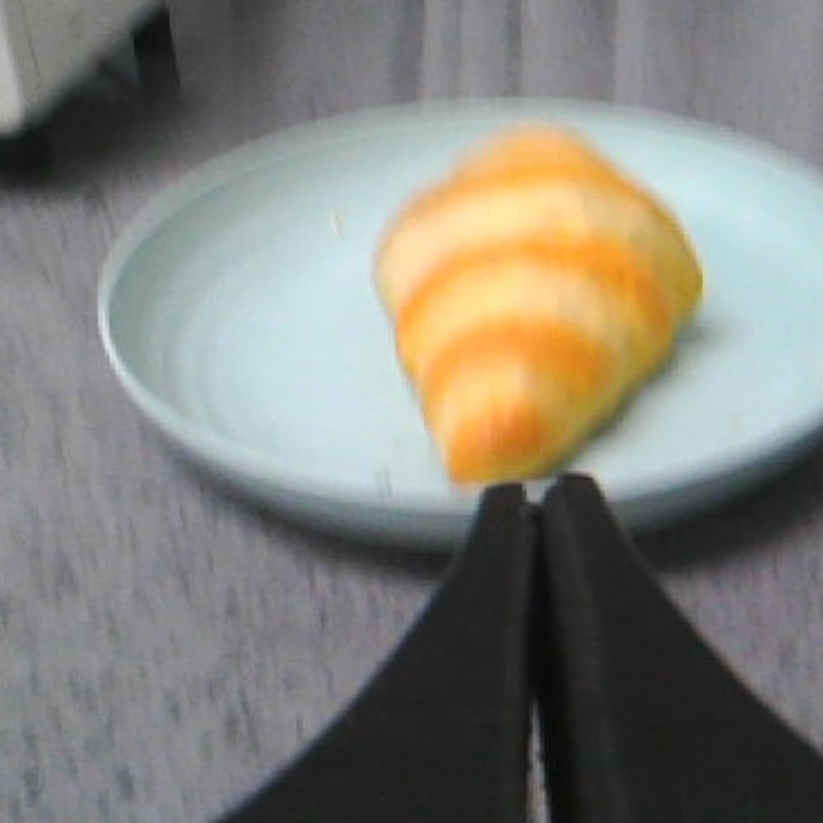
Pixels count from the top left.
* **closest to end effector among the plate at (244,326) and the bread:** The bread.
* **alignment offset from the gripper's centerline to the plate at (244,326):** 8.2 cm left / 5.1 cm down.
